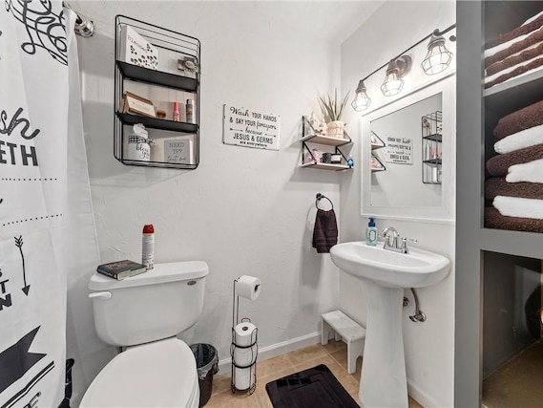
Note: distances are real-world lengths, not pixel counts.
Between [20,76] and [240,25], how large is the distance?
121 cm

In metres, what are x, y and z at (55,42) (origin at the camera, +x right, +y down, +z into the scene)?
(-0.75, -0.56, 0.73)

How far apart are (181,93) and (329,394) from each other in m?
1.87

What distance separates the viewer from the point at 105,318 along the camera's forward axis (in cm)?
91

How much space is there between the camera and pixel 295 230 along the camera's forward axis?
1.54 m

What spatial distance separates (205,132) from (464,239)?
124 cm

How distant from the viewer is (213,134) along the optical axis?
1.29 metres

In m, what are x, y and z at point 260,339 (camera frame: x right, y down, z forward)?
(-0.08, 0.90, 1.42)

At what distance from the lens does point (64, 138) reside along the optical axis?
752mm

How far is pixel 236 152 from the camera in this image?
1.35 meters

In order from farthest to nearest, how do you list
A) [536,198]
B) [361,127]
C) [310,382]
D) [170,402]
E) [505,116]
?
1. [361,127]
2. [310,382]
3. [170,402]
4. [505,116]
5. [536,198]

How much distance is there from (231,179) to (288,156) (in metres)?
0.45

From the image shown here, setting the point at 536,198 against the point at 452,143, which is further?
the point at 452,143

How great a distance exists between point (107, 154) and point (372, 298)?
152 cm

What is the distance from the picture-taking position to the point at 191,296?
1.05 meters

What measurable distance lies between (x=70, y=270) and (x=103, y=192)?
380 millimetres

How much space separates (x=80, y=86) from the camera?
0.97 meters

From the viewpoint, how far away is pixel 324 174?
164cm

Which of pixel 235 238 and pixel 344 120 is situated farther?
pixel 344 120

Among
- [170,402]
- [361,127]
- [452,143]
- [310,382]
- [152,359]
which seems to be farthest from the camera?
[361,127]

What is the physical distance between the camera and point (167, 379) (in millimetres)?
772

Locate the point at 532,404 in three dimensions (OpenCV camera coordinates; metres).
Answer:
(0.56, 0.43, 0.47)

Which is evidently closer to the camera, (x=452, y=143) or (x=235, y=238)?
(x=452, y=143)
